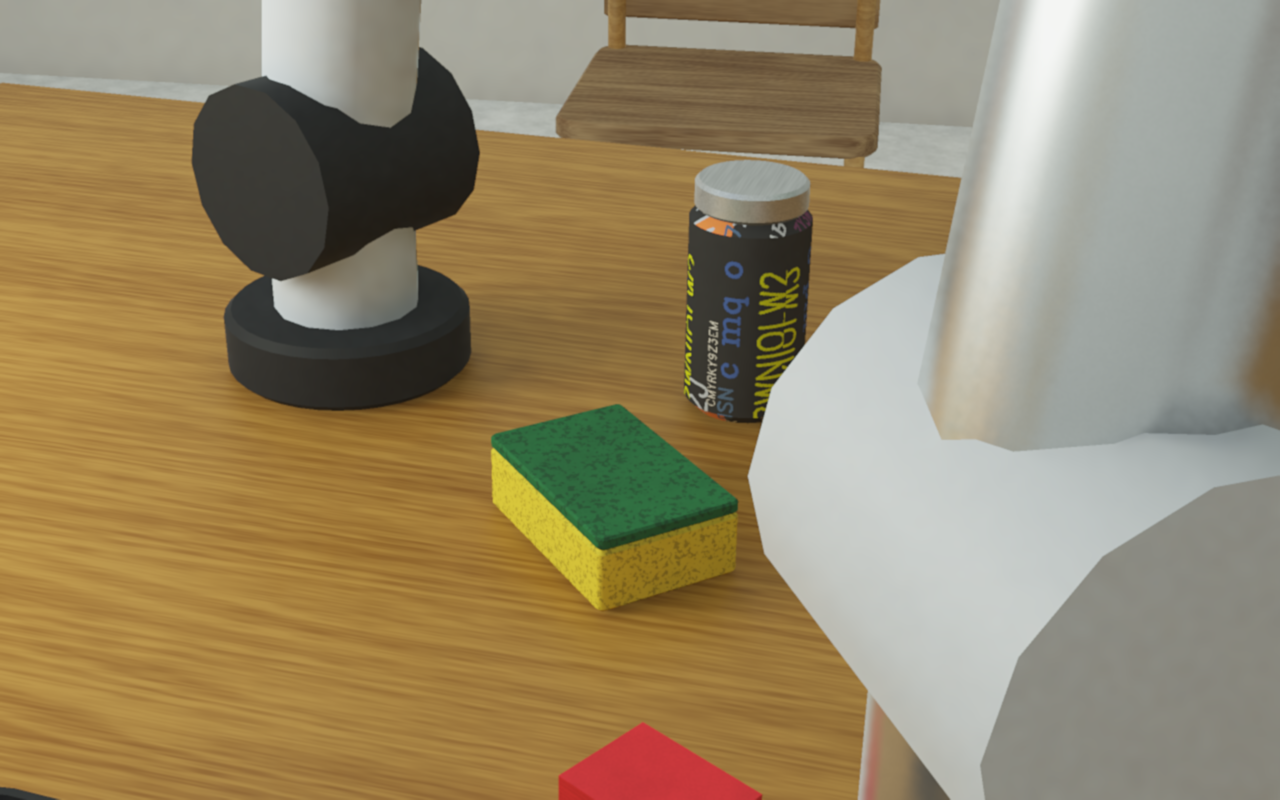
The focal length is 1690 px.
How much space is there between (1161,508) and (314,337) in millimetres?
614

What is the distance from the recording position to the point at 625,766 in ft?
1.79

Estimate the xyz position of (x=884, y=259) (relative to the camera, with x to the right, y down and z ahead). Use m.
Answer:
(0.153, -0.088, 1.060)

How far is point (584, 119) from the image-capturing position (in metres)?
2.29

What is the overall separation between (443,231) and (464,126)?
0.23 m

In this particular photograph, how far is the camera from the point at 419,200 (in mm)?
857

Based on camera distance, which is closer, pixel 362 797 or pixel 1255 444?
pixel 1255 444

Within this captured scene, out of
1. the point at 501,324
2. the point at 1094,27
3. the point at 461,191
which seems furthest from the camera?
the point at 501,324

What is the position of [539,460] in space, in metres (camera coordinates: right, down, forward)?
(-0.044, 0.027, 0.744)

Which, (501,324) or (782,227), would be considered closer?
(782,227)

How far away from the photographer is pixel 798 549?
390 mm

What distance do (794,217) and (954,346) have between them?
474 millimetres

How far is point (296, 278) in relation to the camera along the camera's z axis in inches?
33.93

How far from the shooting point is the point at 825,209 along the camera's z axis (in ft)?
3.74

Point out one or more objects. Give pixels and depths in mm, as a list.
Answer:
- jar (745,285): 817 mm

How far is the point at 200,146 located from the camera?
845 millimetres

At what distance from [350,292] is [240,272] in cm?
19.2

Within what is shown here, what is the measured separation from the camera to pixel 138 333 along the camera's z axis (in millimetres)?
944
